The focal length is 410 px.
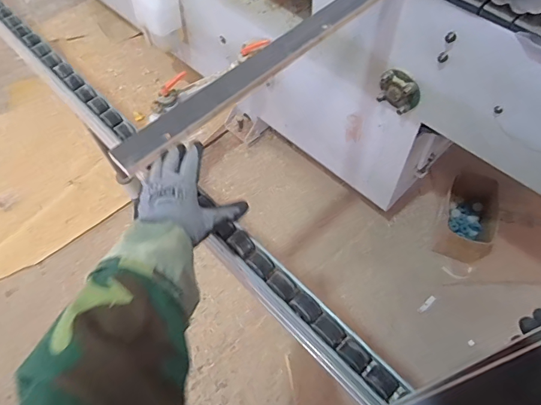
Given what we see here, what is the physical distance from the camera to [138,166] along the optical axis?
1.880 feet

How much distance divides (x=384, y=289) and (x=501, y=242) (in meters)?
0.444

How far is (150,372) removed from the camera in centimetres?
33.2

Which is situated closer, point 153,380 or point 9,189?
point 153,380

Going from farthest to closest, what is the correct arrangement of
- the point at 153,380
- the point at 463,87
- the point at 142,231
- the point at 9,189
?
the point at 9,189, the point at 463,87, the point at 142,231, the point at 153,380

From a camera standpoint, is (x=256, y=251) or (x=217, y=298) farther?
(x=217, y=298)

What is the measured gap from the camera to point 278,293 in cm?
51.7

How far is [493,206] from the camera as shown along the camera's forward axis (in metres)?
1.501

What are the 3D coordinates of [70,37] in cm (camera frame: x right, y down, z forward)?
(-106.2, -87.5, 218.9)

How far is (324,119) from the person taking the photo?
1.321m

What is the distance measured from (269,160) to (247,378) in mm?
872

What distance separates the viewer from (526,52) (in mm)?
737

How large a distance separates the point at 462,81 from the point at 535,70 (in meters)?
0.147

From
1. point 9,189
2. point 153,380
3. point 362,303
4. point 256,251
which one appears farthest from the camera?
point 9,189

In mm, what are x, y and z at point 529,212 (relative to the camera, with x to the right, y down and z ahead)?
(990, 37, 1564)

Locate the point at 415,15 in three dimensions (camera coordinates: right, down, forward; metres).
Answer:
(0.303, -0.391, 0.855)

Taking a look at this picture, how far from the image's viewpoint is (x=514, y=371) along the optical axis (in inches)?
15.70

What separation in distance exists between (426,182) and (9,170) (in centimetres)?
174.3

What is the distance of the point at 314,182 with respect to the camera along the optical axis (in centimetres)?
176.6

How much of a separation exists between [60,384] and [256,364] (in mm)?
1142

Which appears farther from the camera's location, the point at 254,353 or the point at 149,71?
the point at 149,71

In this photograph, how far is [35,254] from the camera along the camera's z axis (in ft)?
5.149

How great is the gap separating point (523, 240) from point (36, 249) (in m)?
1.790
